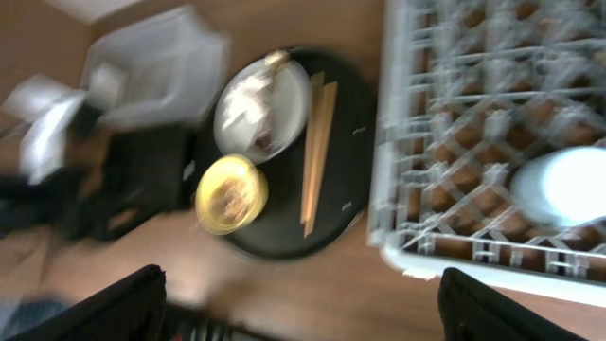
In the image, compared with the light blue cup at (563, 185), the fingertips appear lower.
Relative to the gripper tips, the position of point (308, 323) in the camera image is lower.
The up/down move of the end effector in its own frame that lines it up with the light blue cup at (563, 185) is 4 cm down.
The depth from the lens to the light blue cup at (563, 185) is 25 cm.
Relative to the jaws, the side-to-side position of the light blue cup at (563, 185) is 22 cm to the right.
